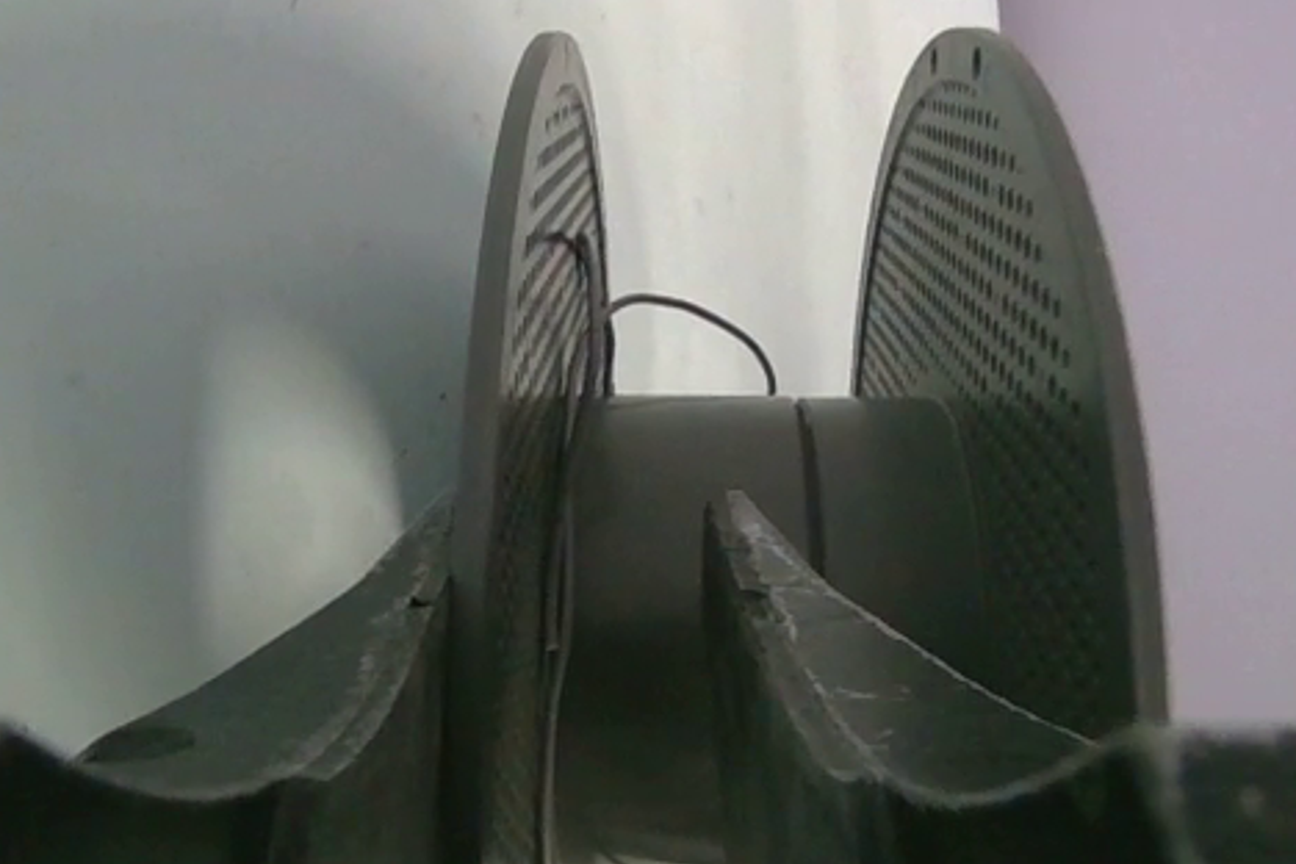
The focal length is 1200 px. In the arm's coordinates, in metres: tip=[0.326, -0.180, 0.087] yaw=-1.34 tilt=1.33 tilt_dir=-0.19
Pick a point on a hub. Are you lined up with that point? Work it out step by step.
Hub: pixel (812, 508)
Spot straight below the gripper: (531, 526)
Error right in the picture ≈ 0.036 m
Error up in the picture ≈ 0.003 m
Picture right, in the arm's axes = (cos(yaw), sin(yaw)) = (cos(-1.34), sin(-1.34)) = (0.229, -0.973)
Picture up, in the arm's axes = (-sin(yaw), cos(yaw)) = (0.973, 0.229)
Move = error right × picture right + error up × picture up = 0.036 × (0.229, -0.973) + 0.003 × (0.973, 0.229) = (0.011, -0.034) m
Target = tip + move = (0.326, -0.180) + (0.011, -0.034) = (0.337, -0.214) m
Distance to move = √(0.011² + (-0.034)²) = 0.036 m
Lined up (within 0.02 m)? 0.036 ≥ 0.02, so no
